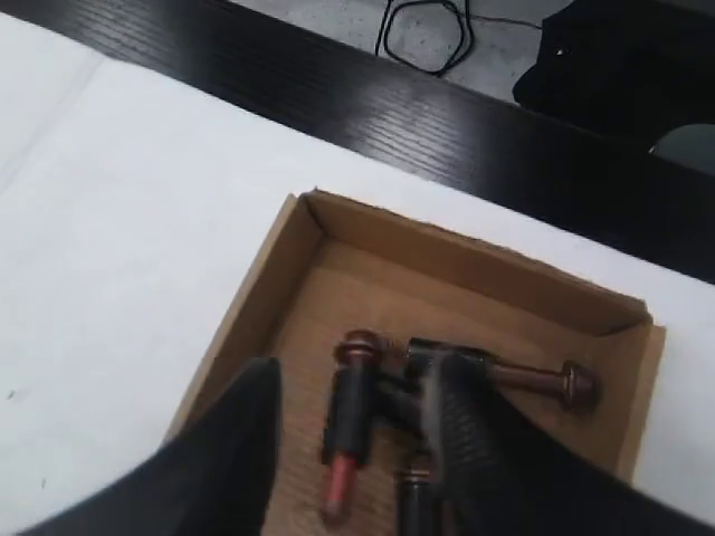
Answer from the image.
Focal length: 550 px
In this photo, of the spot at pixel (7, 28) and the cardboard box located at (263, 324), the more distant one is the spot at pixel (7, 28).
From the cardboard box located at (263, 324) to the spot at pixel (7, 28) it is 10.5 inches.
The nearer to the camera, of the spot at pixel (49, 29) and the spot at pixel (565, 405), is the spot at pixel (565, 405).
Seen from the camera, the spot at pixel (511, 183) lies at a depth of 11.1 inches.
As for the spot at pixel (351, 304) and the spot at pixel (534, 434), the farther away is the spot at pixel (351, 304).
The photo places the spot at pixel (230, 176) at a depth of 11.5 inches.
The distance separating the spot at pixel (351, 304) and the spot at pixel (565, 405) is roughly 4.1 inches.
